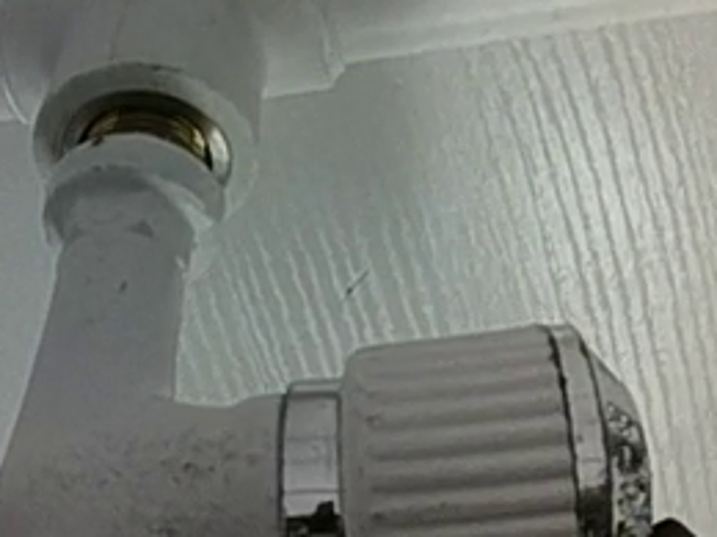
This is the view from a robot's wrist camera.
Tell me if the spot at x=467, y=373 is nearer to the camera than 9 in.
yes
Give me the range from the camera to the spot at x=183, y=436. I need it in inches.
3.8
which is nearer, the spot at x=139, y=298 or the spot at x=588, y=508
spot at x=588, y=508
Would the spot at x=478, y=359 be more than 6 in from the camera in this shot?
no
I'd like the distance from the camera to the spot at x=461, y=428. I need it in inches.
3.7
